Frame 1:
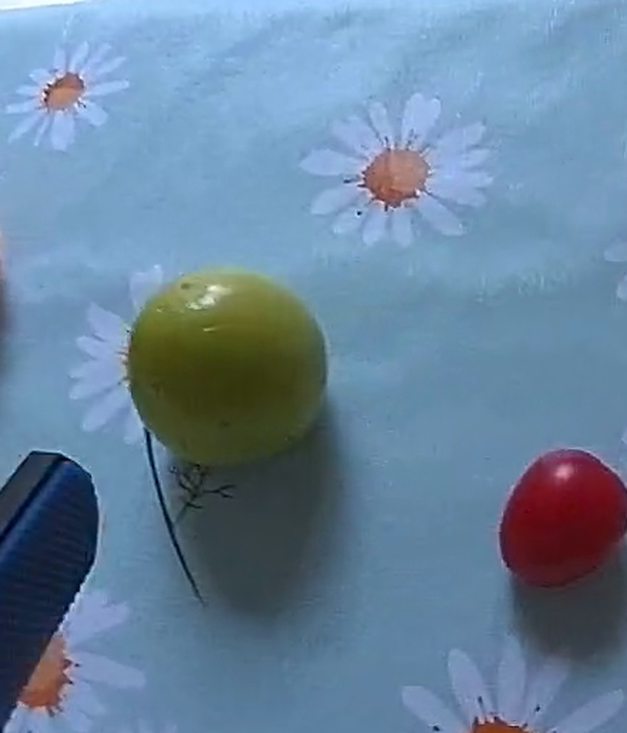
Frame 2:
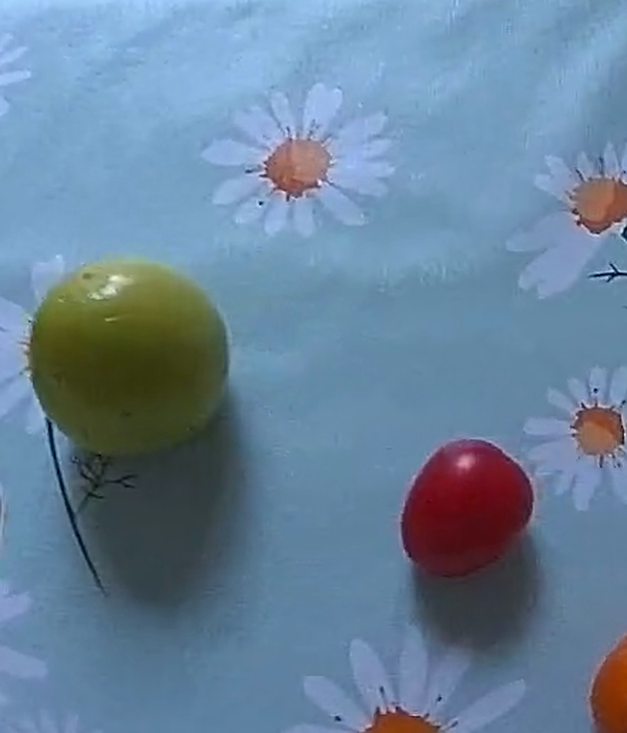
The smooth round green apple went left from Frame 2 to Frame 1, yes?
no
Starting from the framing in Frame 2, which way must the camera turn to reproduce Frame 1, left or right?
left
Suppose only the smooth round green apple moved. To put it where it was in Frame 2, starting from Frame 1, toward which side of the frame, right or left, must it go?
left
